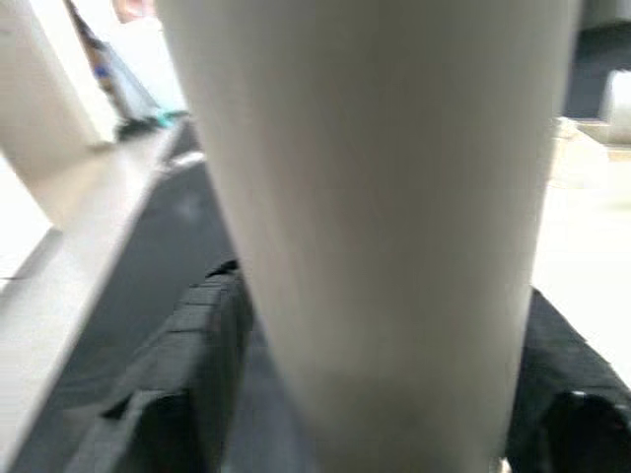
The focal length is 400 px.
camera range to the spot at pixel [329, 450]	7 centimeters.
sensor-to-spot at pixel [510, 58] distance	4 centimeters.
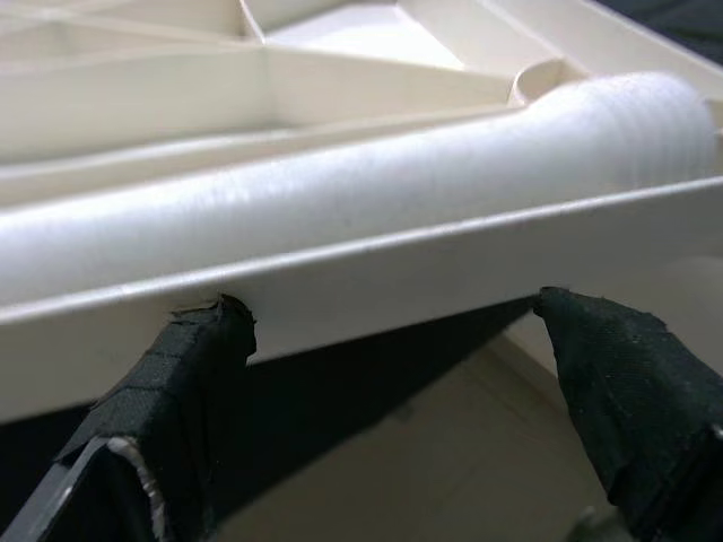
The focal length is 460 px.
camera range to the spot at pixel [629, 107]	12 centimeters.
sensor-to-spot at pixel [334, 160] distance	11 centimeters.
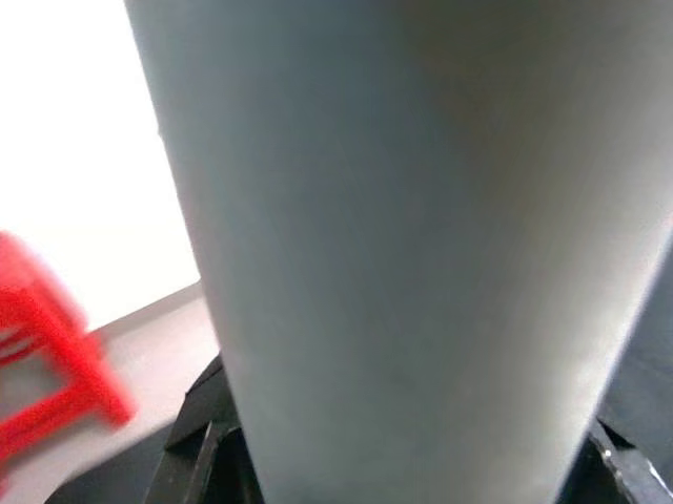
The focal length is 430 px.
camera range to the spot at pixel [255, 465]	6 centimeters.
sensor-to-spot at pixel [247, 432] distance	6 centimeters.
